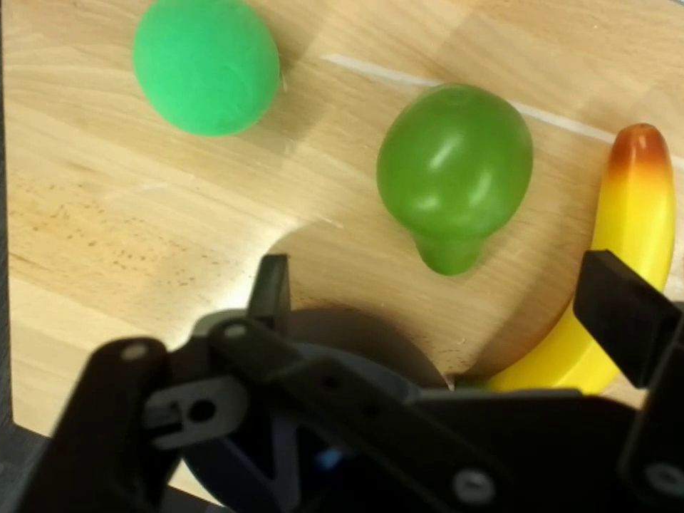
**Question:** From the camera's point of view, is the green ball @ (x=209, y=68) or the bench @ (x=112, y=192) farther away?
**Answer:** the bench

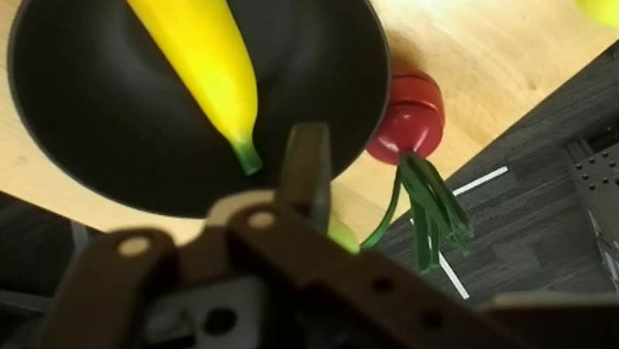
**Question:** From the camera's point of view, is the spot at pixel (x=407, y=317) or the emptier black bowl @ (x=101, y=73) farther away?
**Answer:** the emptier black bowl @ (x=101, y=73)

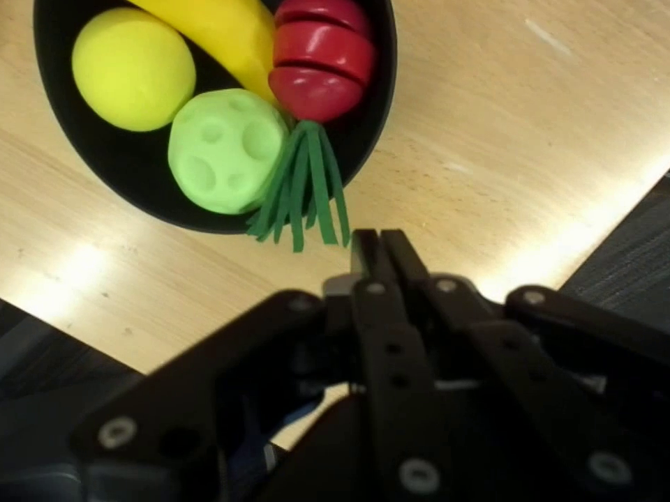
**Question:** From the camera's point of view, is the spot at pixel (x=245, y=292) or the yellow ball @ (x=132, y=69) farther away?
**Answer:** the spot at pixel (x=245, y=292)

